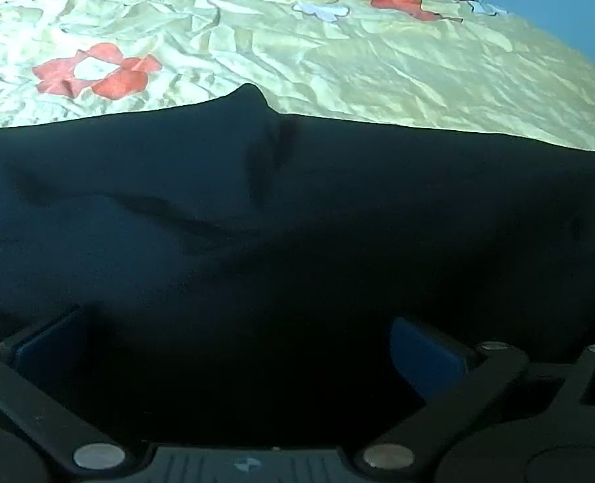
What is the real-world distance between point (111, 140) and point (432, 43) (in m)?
0.365

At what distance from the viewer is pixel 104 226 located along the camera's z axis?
0.524ft

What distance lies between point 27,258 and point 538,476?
0.503 feet

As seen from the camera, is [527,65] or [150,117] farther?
[527,65]

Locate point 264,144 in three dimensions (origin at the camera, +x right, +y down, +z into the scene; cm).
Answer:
(-1.4, -4.2, 20.9)

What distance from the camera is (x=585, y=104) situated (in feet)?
1.311

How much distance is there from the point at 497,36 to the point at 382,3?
14.7cm

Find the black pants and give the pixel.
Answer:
[185,217]

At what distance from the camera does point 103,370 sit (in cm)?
12.6

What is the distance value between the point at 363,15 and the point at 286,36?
135 millimetres

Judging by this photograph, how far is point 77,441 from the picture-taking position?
6.3 centimetres

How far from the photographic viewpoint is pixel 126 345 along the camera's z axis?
131 mm

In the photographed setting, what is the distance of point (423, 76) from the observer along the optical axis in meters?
0.369

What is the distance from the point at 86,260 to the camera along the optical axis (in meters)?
0.149

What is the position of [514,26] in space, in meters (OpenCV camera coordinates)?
(0.302, -0.283, 0.579)

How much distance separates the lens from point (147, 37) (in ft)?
1.168

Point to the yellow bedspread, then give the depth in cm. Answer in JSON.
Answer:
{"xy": [318, 45], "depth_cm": 39.1}

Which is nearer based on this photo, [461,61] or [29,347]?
[29,347]
